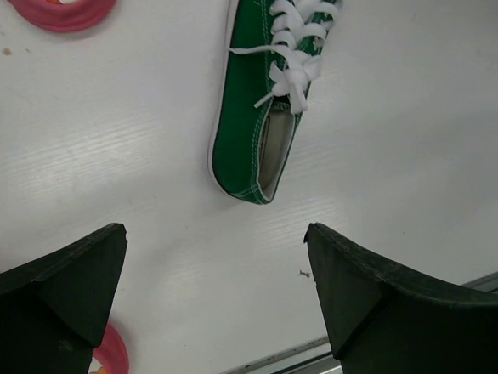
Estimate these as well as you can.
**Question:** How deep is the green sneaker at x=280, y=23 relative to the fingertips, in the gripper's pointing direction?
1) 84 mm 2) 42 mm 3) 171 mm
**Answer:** 3)

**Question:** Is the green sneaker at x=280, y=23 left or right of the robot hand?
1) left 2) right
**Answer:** 2)

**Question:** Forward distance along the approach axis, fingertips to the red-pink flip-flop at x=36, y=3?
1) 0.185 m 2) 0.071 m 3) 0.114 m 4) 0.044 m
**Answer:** 1)

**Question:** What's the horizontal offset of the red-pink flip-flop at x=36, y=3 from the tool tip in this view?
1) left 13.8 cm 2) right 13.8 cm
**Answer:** 1)

